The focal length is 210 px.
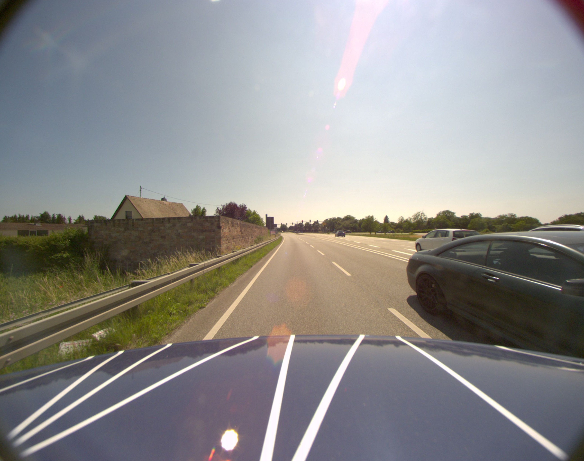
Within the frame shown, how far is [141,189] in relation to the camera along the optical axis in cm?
3343

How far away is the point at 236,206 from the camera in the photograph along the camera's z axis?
3409cm

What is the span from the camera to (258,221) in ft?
106

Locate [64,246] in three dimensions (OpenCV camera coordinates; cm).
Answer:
(-1241, 76, 1113)

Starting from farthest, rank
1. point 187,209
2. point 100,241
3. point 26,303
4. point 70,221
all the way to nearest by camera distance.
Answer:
point 70,221
point 187,209
point 100,241
point 26,303

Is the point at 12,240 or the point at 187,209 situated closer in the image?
the point at 12,240

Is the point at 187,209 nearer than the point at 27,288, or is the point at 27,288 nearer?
the point at 27,288

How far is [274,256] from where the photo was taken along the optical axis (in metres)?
13.7

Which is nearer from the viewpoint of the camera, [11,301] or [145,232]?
[11,301]

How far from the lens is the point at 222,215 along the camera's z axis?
3401 cm

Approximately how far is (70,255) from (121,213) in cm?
2567

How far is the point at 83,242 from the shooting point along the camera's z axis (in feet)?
38.9

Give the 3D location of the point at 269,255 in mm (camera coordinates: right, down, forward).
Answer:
(-1659, 1600, 14394)

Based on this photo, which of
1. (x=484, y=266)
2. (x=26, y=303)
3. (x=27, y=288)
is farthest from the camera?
(x=27, y=288)

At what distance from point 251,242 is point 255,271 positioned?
36.6 ft

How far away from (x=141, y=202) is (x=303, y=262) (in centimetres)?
3310

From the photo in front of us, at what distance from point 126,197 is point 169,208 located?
21.2 ft

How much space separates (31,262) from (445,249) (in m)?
19.3

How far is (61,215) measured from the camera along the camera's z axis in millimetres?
57934

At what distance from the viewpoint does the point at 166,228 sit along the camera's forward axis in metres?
10.4

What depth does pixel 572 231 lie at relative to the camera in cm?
860

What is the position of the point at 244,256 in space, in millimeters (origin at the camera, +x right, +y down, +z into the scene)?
(-2360, 1162, 9862)

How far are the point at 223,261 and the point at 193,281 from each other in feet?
6.42
